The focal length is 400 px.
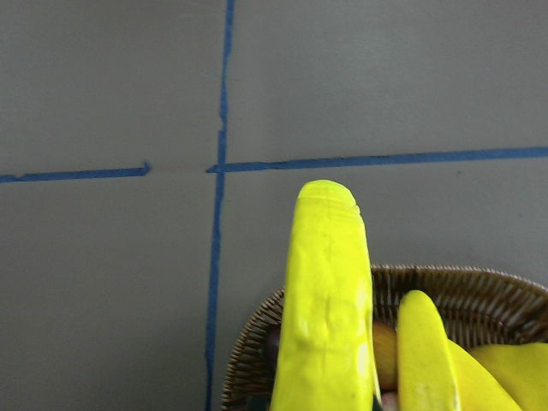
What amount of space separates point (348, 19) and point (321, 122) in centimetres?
13.0

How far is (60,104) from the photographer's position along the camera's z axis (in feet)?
1.66

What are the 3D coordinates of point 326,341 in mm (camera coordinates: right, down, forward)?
(15, 40, 116)

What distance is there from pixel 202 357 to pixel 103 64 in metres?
0.38

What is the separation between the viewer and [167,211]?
0.44 m

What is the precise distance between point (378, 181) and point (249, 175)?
0.14 metres

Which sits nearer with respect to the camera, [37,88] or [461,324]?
[461,324]

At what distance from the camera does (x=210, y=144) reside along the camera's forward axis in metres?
0.45

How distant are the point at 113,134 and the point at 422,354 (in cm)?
40.7

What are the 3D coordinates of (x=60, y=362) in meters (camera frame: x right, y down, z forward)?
(-0.229, 0.169, 0.421)

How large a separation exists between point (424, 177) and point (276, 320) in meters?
0.20

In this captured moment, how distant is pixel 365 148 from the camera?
0.41 metres

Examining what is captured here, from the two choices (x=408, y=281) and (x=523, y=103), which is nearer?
(x=408, y=281)

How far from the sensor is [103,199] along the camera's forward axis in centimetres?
45.9

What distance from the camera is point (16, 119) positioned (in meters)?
0.52

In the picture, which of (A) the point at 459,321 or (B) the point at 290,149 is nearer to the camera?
(A) the point at 459,321

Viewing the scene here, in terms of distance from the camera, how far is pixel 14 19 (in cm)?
56.3

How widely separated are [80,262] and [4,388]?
155 millimetres

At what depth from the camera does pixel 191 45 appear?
48.7cm

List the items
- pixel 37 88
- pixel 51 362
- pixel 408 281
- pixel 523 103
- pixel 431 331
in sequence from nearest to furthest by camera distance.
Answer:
pixel 431 331
pixel 408 281
pixel 523 103
pixel 51 362
pixel 37 88

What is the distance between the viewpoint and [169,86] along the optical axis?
479 mm

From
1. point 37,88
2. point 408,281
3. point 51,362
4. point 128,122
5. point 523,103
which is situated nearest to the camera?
point 408,281

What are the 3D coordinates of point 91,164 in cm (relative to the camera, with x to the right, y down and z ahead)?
(-22.0, -4.7, 47.4)
